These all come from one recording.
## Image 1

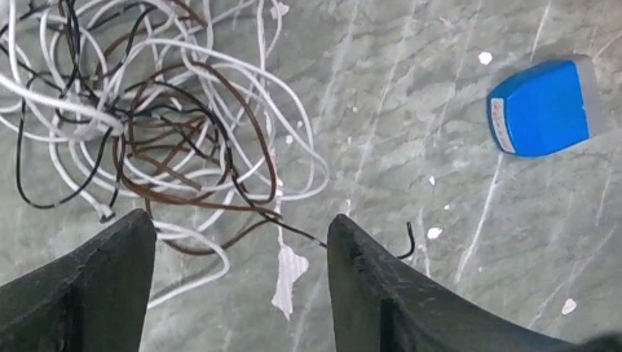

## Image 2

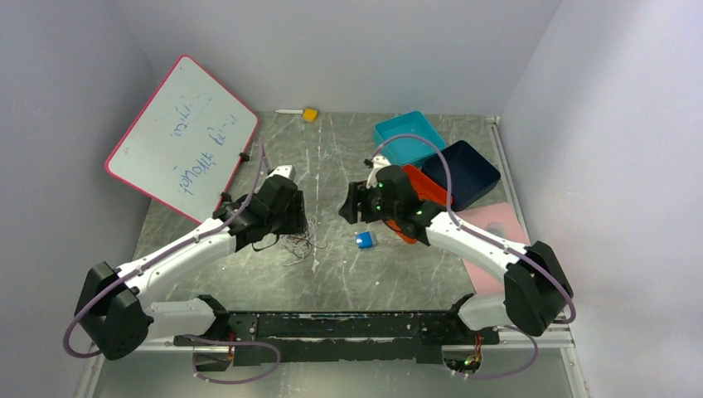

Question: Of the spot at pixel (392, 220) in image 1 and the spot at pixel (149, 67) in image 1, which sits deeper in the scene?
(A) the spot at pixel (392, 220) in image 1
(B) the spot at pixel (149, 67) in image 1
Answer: A

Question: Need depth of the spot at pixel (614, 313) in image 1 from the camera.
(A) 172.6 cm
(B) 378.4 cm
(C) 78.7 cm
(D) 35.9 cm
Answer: D

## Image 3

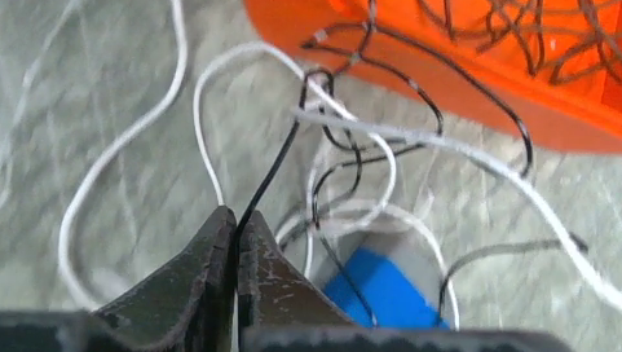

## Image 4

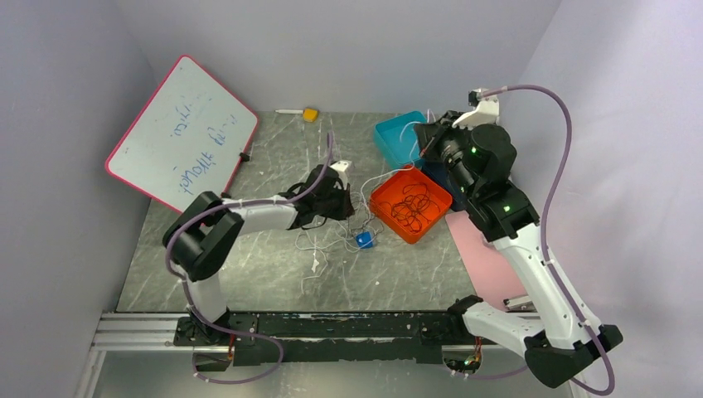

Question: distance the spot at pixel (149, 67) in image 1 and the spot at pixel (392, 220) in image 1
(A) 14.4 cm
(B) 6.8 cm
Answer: A

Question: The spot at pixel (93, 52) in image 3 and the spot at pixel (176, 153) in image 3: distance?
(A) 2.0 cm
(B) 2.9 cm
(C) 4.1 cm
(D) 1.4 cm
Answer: C

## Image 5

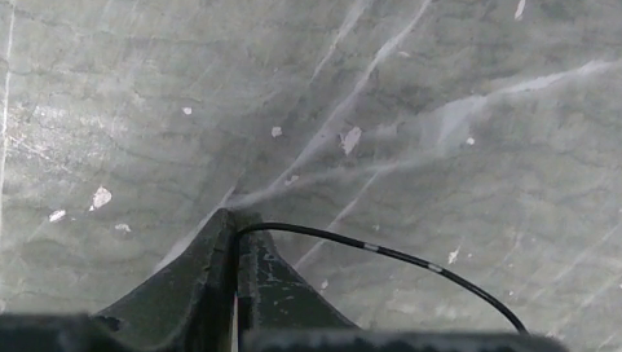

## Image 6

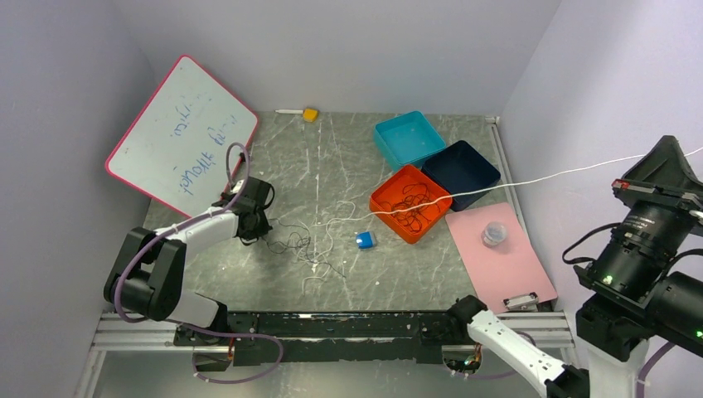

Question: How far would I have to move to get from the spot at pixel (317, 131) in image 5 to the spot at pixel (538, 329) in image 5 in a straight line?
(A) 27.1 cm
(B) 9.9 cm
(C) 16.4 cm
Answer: B

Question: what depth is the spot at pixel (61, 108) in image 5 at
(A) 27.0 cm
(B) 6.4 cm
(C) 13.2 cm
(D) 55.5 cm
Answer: C

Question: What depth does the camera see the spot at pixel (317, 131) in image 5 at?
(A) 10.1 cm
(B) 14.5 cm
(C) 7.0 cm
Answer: B

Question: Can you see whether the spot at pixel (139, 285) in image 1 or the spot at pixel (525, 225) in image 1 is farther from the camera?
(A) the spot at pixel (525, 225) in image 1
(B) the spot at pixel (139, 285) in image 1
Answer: A

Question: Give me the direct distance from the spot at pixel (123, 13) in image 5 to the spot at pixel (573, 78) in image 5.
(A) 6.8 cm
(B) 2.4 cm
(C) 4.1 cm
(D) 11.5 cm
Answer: D

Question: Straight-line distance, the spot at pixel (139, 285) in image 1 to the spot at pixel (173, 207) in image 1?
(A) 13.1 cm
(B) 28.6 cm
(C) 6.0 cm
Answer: A

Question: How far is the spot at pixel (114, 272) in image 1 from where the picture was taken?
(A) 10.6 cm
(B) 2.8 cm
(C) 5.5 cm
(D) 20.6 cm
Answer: A

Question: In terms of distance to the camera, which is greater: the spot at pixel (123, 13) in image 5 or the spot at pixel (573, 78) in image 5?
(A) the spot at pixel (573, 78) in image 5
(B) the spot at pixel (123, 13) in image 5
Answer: A

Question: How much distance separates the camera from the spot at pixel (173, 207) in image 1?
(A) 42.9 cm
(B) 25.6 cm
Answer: B

